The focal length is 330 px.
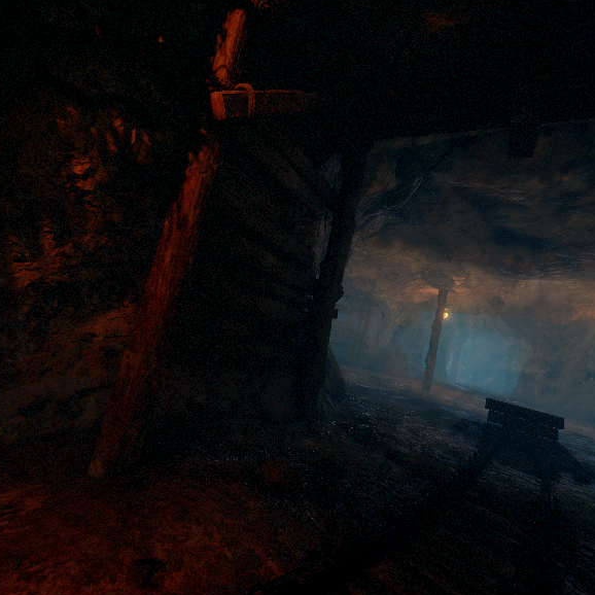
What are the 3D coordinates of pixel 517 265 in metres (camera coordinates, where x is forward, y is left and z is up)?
(9.49, -6.44, 0.95)

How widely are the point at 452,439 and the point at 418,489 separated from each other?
258 cm

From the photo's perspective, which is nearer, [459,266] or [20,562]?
[20,562]

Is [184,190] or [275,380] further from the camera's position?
[275,380]

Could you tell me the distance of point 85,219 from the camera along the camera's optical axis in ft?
8.17

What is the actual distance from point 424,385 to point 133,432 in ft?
48.0

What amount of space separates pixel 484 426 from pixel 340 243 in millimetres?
5185

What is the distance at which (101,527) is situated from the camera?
1716mm

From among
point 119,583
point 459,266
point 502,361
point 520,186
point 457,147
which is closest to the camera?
point 119,583

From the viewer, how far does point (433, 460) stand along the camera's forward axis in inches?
162

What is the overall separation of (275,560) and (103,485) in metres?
1.21

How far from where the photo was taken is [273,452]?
11.6 feet

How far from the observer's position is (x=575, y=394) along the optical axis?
20.0 m

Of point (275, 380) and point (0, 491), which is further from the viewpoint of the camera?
point (275, 380)

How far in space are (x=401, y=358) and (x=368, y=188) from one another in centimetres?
1615

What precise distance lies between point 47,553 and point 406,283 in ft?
51.4

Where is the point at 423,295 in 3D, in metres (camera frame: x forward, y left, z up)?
(18.39, -7.11, 0.09)

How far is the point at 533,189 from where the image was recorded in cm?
616

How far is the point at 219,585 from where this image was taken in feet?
5.01

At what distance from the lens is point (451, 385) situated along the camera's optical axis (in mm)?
21050

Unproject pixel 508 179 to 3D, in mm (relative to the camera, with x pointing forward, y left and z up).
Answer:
(6012, -3911, 2187)

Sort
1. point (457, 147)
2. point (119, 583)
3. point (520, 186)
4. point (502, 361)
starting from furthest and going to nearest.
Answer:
1. point (502, 361)
2. point (520, 186)
3. point (457, 147)
4. point (119, 583)

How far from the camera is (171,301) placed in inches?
96.4
